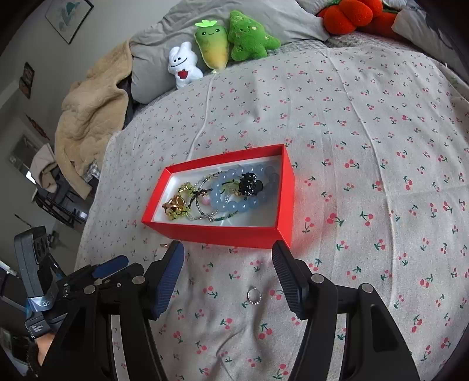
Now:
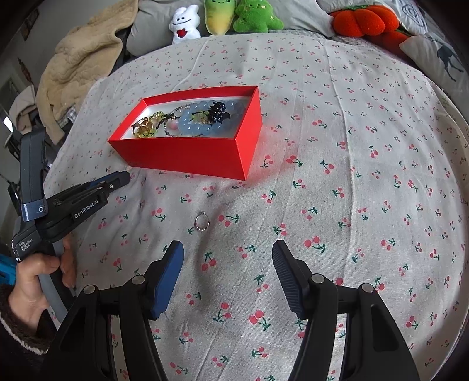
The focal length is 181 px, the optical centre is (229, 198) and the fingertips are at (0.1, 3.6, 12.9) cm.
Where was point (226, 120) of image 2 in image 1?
[261, 193]
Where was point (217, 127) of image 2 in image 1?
[252, 203]
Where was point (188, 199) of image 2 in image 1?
[237, 275]
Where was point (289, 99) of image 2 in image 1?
[315, 140]
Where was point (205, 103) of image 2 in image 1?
[233, 172]
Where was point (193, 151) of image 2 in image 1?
[235, 236]
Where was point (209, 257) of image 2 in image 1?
[265, 327]
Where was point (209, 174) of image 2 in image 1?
[253, 246]
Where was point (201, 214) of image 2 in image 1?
[251, 288]
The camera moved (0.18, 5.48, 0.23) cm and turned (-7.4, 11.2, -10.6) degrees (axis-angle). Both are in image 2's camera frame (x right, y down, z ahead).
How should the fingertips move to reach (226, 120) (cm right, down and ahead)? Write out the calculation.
In image 1: (261, 193)
Lens distortion: too large to triangulate
Depth ≈ 17.2 cm
Right of the camera ≈ -0.3 cm
Down from the camera ≈ -8.0 cm
From the fingertips = (right, down, depth) - fingertips = (-0.3, -8.0, 17.2) - (0.1, 3.6, 12.9) = (-0.4, -11.6, 4.3) cm
Would closing now pinch that exact spot? no
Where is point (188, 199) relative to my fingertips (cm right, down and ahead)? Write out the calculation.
In image 1: (237, 275)
Lens distortion: too large to triangulate
Depth ≈ 18.5 cm
Right of the camera = (x - centre x) * depth / focal length = (188 - 229) * 18.5 / 181 = -4.2 cm
Down from the camera = (y - centre y) * depth / focal length = (199 - 198) * 18.5 / 181 = 0.1 cm
From the fingertips = (right, down, depth) - fingertips = (-4.2, 0.1, 18.5) - (0.1, 3.6, 12.9) = (-4.3, -3.5, 5.6) cm
Would closing now pinch that exact spot? no
